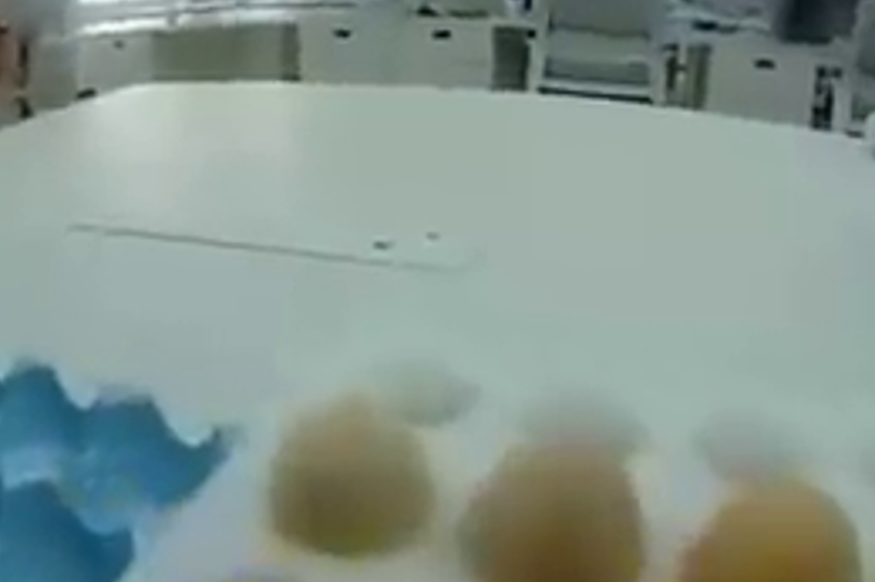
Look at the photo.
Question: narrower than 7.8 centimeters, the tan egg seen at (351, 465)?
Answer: yes

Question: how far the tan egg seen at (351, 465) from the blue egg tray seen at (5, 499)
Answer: about 10.6 centimeters

